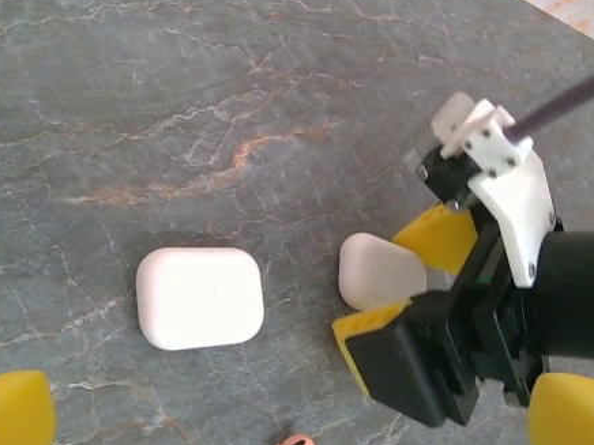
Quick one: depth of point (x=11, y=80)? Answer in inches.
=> 9.3 in
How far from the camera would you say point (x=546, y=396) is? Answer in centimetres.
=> 9.1 cm
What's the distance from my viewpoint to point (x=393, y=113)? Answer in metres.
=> 0.392 m
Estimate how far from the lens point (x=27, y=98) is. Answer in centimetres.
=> 23.7 cm
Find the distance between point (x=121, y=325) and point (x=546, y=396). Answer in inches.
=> 7.2 in
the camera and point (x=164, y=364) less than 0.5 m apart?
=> yes
